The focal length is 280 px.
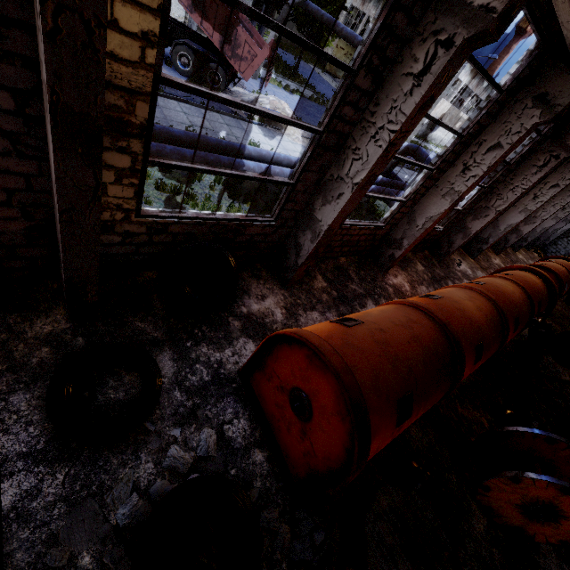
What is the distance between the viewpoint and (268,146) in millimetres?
13945

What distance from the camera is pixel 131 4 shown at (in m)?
2.73

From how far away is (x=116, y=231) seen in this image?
462cm

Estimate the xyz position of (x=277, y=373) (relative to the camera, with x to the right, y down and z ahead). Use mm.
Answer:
(-118, 1376, 4426)

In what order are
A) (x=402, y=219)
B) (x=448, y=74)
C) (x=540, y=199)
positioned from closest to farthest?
(x=448, y=74)
(x=402, y=219)
(x=540, y=199)

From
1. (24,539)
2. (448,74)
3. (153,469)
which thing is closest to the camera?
(24,539)

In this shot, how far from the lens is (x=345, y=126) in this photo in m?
5.14

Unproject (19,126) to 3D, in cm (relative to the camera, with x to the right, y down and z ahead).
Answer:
(-283, -170, 304)

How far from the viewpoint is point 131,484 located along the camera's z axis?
3602 millimetres

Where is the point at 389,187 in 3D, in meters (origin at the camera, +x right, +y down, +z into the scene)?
(5.67, -5.28, 15.43)

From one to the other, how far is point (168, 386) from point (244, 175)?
3.79m

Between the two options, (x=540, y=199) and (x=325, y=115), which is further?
(x=540, y=199)

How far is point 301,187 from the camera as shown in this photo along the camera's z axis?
5.88 meters

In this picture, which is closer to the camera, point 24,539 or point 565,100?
point 24,539

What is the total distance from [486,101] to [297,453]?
28.8ft

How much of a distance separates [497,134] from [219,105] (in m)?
12.5

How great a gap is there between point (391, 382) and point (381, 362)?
0.90ft

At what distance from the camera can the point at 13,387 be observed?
3764mm

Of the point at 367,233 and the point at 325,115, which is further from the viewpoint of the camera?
the point at 367,233

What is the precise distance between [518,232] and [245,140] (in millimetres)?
17290

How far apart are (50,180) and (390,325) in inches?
204

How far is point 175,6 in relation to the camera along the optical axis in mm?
20250

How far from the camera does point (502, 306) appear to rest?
7168 millimetres
